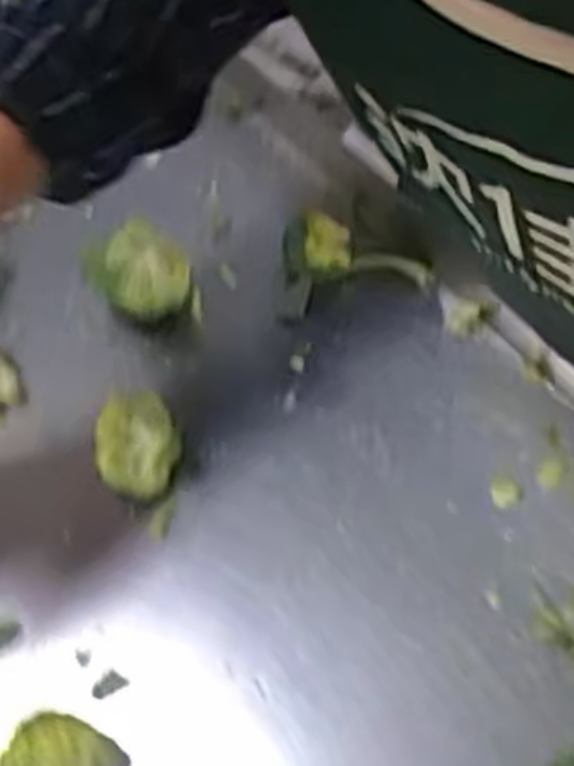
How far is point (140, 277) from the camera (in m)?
0.59
